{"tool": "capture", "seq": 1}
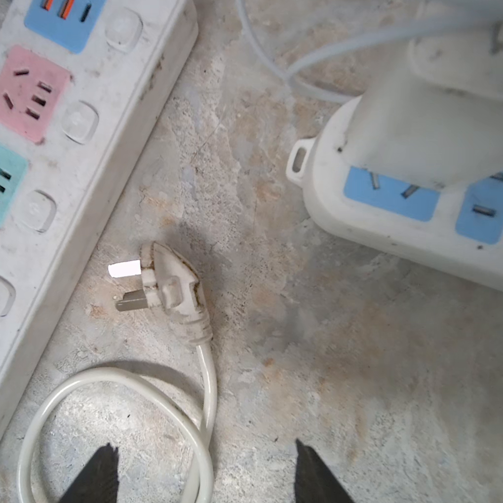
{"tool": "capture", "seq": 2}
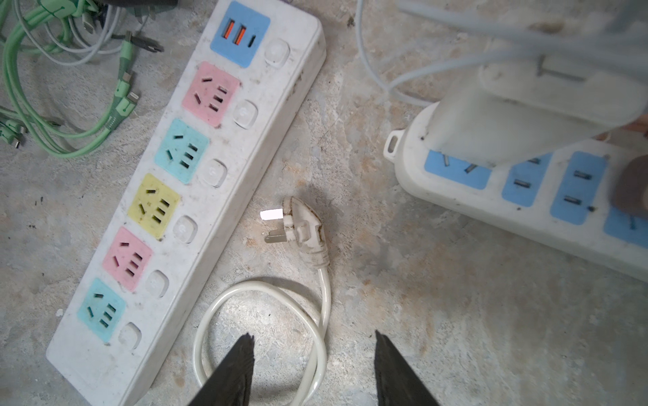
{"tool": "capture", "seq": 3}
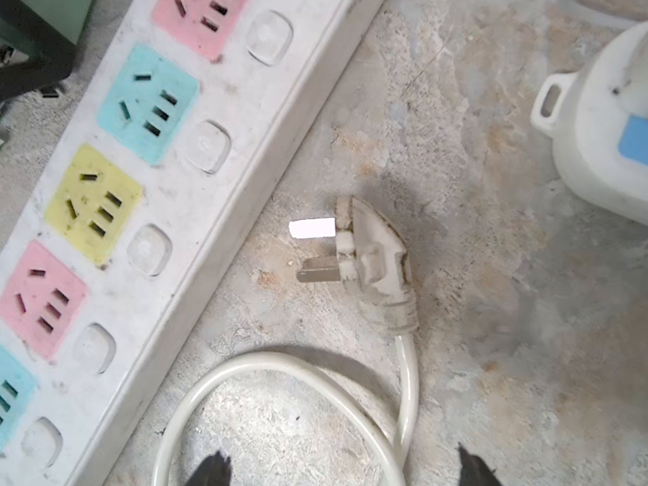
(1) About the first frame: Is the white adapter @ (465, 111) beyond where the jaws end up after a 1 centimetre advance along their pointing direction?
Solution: Yes.
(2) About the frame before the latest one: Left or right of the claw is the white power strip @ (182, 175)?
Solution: left
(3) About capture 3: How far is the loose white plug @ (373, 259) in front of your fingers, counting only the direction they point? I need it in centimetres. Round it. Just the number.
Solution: 7
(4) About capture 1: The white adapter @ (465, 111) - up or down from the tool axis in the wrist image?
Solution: up
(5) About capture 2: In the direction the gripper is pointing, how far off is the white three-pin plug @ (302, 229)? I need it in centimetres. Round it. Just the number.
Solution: 7
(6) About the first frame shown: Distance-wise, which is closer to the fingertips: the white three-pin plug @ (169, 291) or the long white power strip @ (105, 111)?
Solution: white three-pin plug
